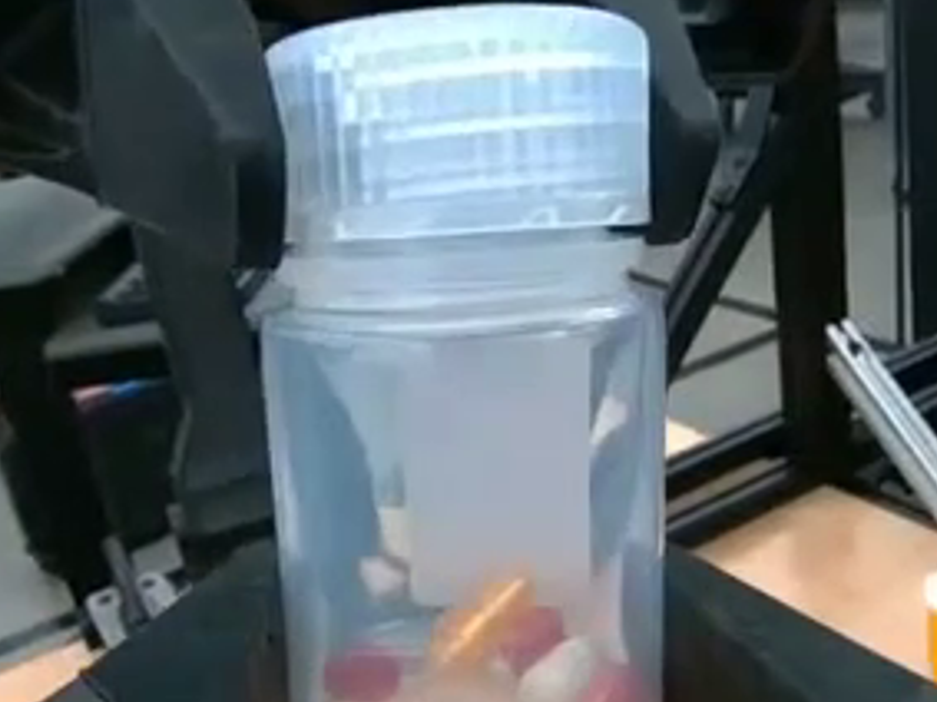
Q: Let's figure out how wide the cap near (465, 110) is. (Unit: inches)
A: Maybe 0.6 in.
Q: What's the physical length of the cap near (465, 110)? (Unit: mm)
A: Around 28 mm, longest side.
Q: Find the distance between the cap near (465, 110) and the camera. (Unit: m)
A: Around 0.076 m.
